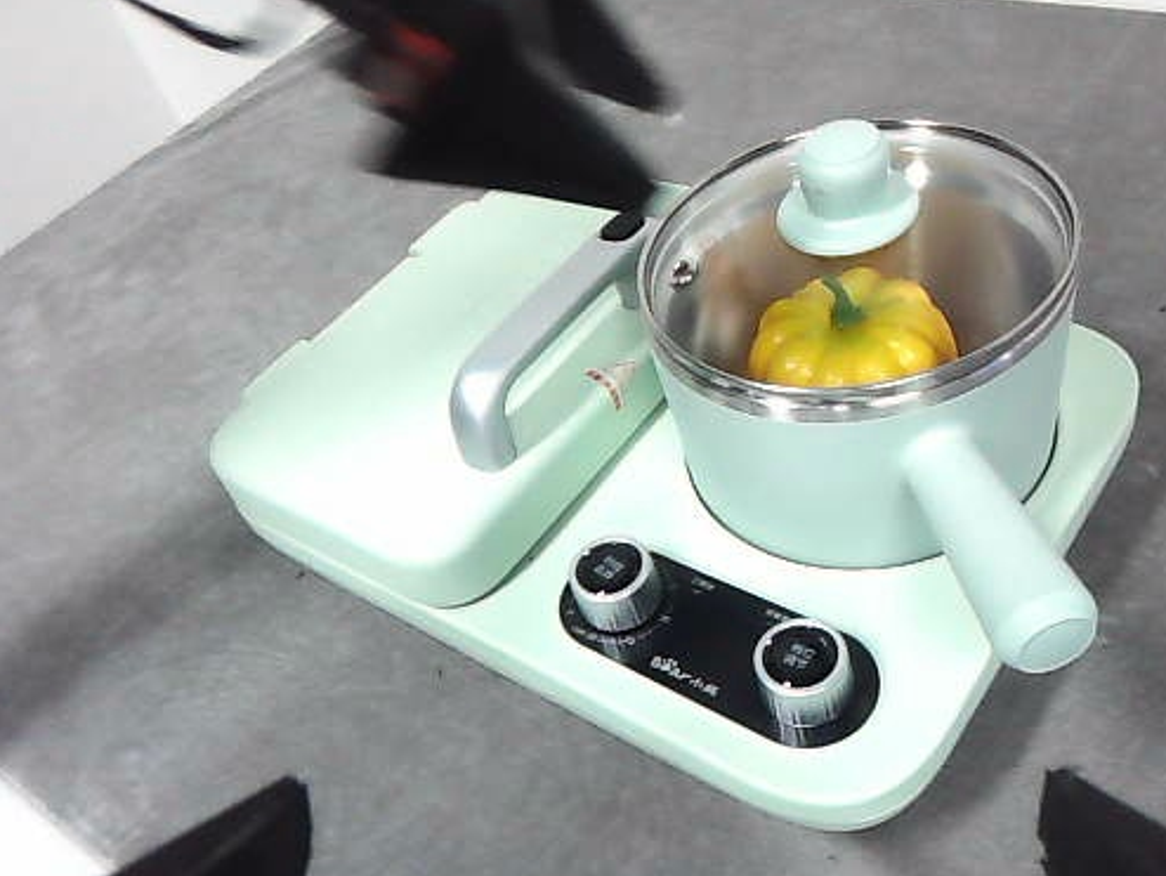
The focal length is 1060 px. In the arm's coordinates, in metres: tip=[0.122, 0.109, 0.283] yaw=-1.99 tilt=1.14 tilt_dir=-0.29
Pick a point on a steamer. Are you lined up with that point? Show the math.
Steamer: pixel (843, 475)
Where the gripper would land, going straight down: below the picture
Gap right in the picture ≈ 0.019 m
Gap up in the picture ≈ 0.207 m
Picture right, in the arm's axes = (cos(yaw), sin(yaw)) = (cos(-1.99), sin(-1.99)) = (-0.407, -0.913)
Picture up, in the arm's axes = (-sin(yaw), cos(yaw)) = (0.913, -0.407)
Move = gap right × picture right + gap up × picture up = 0.019 × (-0.407, -0.913) + 0.207 × (0.913, -0.407) = (0.181, -0.102) m
Goal = tip + move = (0.122, 0.109) + (0.181, -0.102) = (0.303, 0.007) m
Length of the move = √(0.181² + (-0.102)²) = 0.208 m
Lined up (within 0.02 m)? 0.208 ≥ 0.02, so no
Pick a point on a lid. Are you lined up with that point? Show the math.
Lid: pixel (853, 185)
Where the gripper would land, going straight down: below the picture
Gap right in the picture ≈ 0.038 m
Gap up in the picture ≈ 0.263 m
Picture right, in the arm's axes = (cos(yaw), sin(yaw)) = (cos(-1.99), sin(-1.99)) = (-0.407, -0.913)
Picture up, in the arm's axes = (-sin(yaw), cos(yaw)) = (0.913, -0.407)
Move = gap right × picture right + gap up × picture up = 0.038 × (-0.407, -0.913) + 0.263 × (0.913, -0.407) = (0.225, -0.142) m
Goal = tip + move = (0.122, 0.109) + (0.225, -0.142) = (0.347, -0.033) m
Length of the move = √(0.225² + (-0.142)²) = 0.266 m
Lined up (within 0.02 m)? 0.266 ≥ 0.02, so no
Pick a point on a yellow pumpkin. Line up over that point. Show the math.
Yellow pumpkin: pixel (853, 331)
Where the gripper would land, going straight down: below the picture
Gap right in the picture ≈ 0.031 m
Gap up in the picture ≈ 0.283 m
Picture right, in the arm's axes = (cos(yaw), sin(yaw)) = (cos(-1.99), sin(-1.99)) = (-0.407, -0.913)
Picture up, in the arm's axes = (-sin(yaw), cos(yaw)) = (0.913, -0.407)
Move = gap right × picture right + gap up × picture up = 0.031 × (-0.407, -0.913) + 0.283 × (0.913, -0.407) = (0.246, -0.143) m
Goal = tip + move = (0.122, 0.109) + (0.246, -0.143) = (0.368, -0.034) m
Length of the move = √(0.246² + (-0.143)²) = 0.285 m
Already lined up (within 0.02 m)? 0.285 ≥ 0.02, so no
